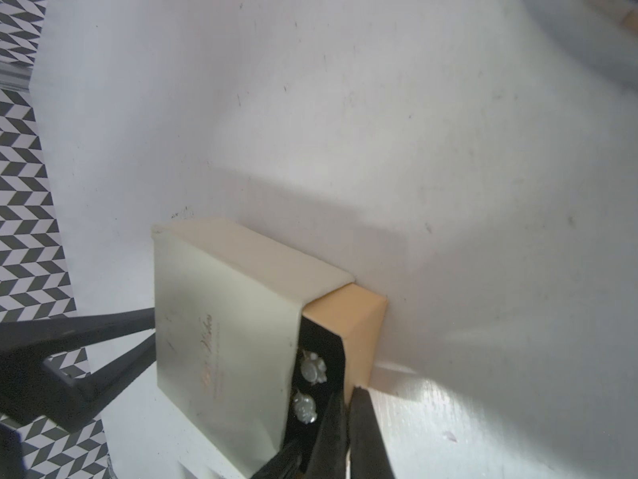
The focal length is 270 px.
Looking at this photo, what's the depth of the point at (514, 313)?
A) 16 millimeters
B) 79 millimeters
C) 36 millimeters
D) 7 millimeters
B
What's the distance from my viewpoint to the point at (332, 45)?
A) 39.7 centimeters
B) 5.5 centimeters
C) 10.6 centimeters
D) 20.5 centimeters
C
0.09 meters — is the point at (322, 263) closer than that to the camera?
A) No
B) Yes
A
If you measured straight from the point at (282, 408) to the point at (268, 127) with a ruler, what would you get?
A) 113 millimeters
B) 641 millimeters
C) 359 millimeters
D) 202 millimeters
A
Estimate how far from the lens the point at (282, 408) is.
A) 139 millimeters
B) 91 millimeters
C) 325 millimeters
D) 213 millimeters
B
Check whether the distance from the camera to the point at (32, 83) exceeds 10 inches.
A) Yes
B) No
A
